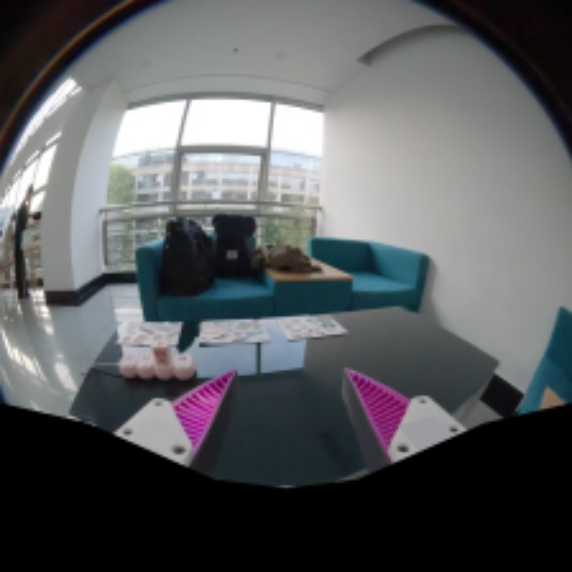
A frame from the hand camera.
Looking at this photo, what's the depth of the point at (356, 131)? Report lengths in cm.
~198.9 cm
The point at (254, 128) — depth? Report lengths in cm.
~259.8 cm
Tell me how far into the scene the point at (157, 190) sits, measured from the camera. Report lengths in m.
~2.484 m
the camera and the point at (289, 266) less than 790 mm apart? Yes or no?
no
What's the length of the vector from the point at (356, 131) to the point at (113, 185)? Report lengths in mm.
~3326 mm
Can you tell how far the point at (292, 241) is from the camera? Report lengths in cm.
~313.9 cm
